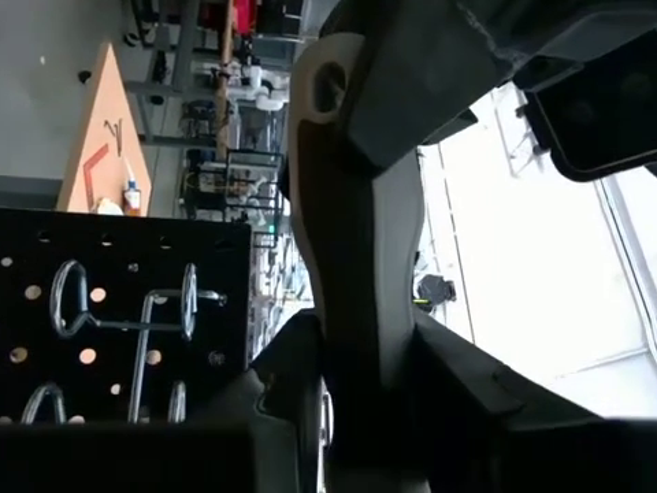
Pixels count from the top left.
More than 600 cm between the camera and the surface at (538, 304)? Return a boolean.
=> False
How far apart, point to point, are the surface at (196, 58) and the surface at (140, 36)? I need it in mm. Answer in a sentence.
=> A string stretched from the surface at (196, 58) to the surface at (140, 36) would measure 858 mm.
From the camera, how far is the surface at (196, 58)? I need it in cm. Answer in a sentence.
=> Measured from the camera, the surface at (196, 58) is 346.4 cm away.
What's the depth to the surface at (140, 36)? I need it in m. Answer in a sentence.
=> From the viewpoint of this photo, the surface at (140, 36) is 3.883 m away.
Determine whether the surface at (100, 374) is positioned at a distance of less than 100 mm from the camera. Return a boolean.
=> False
